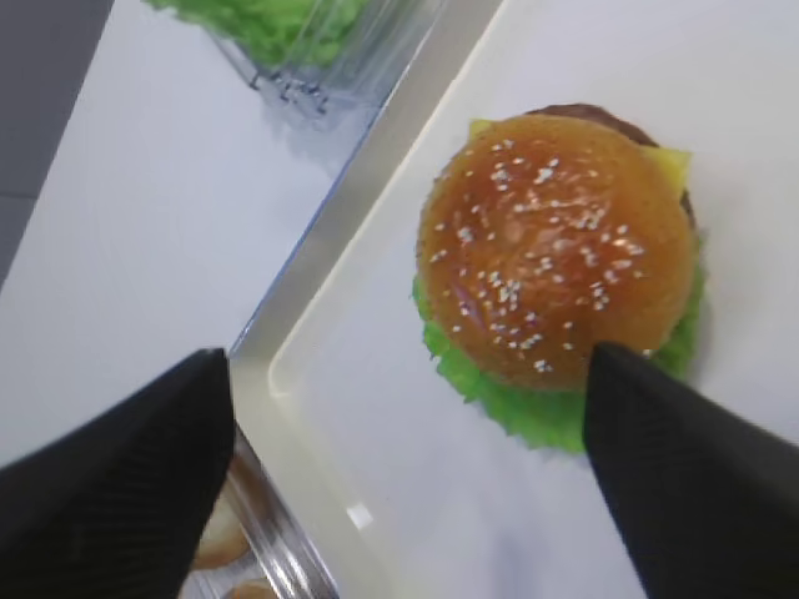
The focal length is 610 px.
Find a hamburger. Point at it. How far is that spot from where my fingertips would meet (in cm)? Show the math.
Where the fingertips would meet: pixel (405, 412), depth ≈ 12.1 cm
Hamburger: pixel (558, 267), depth ≈ 17.6 cm
Ahead = object depth - fingertip depth = 17.6 - 12.1 = 5.5 cm
Right of the fingertips ≈ 4.4 cm
Down from the fingertips ≈ -2.9 cm
Total distance = √(ahead² + right² + down²) = √(5.5² + 4.4² + (-2.9)²) = 7.6 cm
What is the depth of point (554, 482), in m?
0.259
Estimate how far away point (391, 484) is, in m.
0.311
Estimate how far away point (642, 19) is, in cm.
23.8
